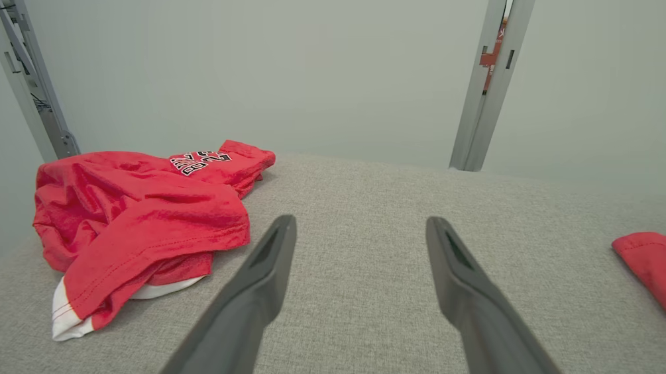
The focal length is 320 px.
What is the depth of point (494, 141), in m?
0.712
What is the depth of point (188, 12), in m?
0.636
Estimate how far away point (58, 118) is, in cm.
79.5
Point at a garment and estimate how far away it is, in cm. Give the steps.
Pixel: (140, 212)
Endpoints: (43, 252), (247, 217)
Span in the image = √((247 − 43)² + (252 − 217)²) = 207 px
Actual span ≈ 15.3 cm
Distance from the camera = focal length × actual span / span in the image = 320 × 15.3 / 207 = 23.7 cm
